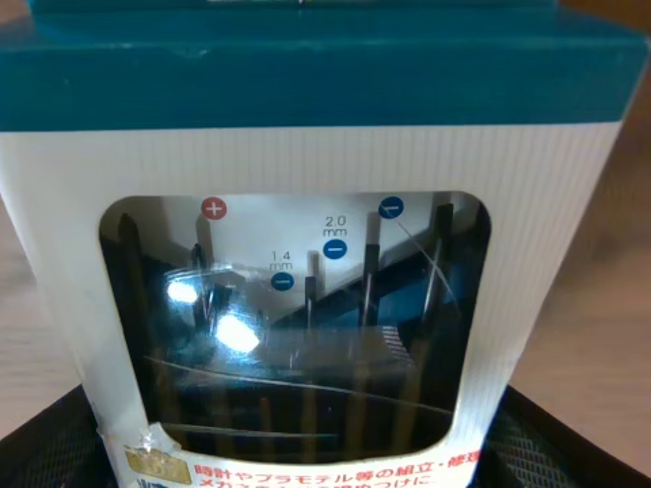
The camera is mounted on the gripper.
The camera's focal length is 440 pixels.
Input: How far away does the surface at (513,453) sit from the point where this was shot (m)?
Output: 0.071 m
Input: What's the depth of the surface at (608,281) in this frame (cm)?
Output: 9.4 cm
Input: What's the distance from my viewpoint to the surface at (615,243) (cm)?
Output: 8.9 cm
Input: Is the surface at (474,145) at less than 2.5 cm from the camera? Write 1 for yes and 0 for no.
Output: 0
